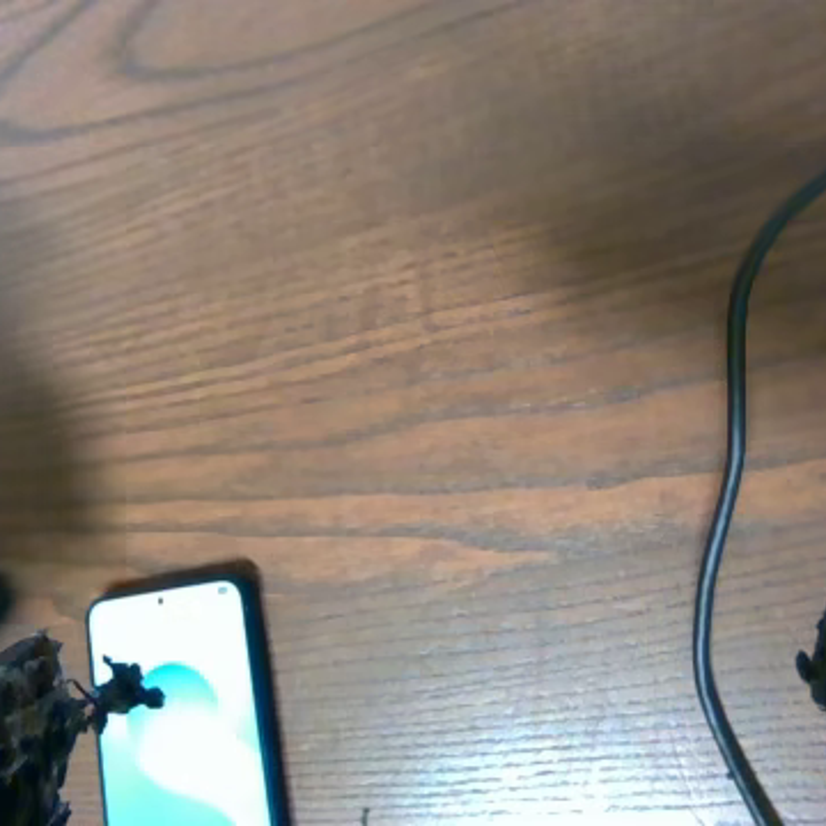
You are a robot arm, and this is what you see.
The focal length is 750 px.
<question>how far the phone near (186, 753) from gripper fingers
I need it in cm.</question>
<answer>I'd put it at 21.2 cm.</answer>
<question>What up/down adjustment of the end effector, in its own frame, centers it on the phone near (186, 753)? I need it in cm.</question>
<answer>It's 15.4 cm down.</answer>
